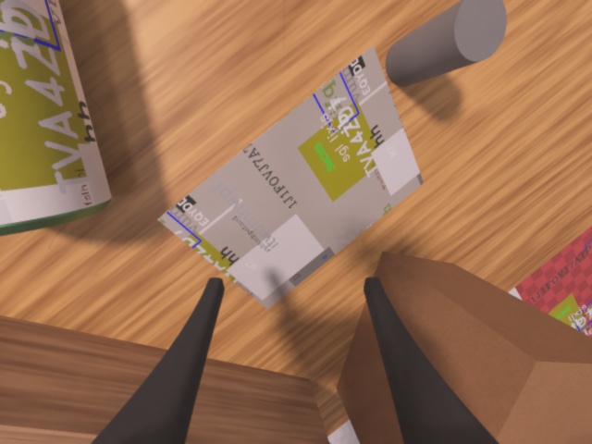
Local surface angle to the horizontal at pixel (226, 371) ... 90 deg
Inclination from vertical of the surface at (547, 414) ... 90 deg
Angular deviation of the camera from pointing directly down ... 20 deg
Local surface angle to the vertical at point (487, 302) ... 0 deg
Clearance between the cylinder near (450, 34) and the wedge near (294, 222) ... 13 mm
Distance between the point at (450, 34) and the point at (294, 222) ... 126 mm
